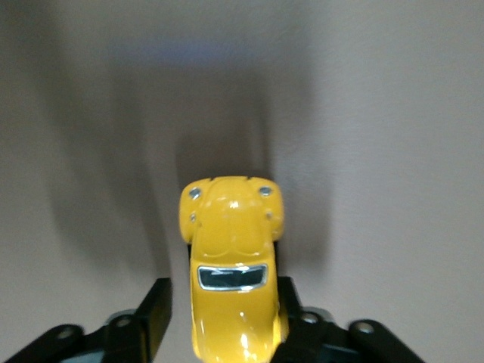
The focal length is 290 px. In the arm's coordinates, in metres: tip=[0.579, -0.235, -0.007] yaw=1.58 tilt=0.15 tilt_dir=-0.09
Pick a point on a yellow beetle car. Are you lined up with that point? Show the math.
Yellow beetle car: at (231, 215)
Where the gripper would land: (224, 289)
Error right in the image ~ 0.007 m
Error up in the image ~ 0.055 m
Image right, in the arm's axes = (cos(yaw), sin(yaw)) = (cos(1.58), sin(1.58)) = (-0.009, 1.000)
Image up, in the arm's axes = (-sin(yaw), cos(yaw)) = (-1.000, -0.009)
Move = error right * image right + error up * image up = 0.007 * (-0.009, 1.000) + 0.055 * (-1.000, -0.009) = (-0.055, 0.007) m
New position = tip + move = (0.579, -0.235) + (-0.055, 0.007) = (0.524, -0.228) m
Distance to move = sqrt((-0.055)**2 + 0.007**2) = 0.055 m
Lined up (within 0.02 m)? 0.055 >= 0.02, so no
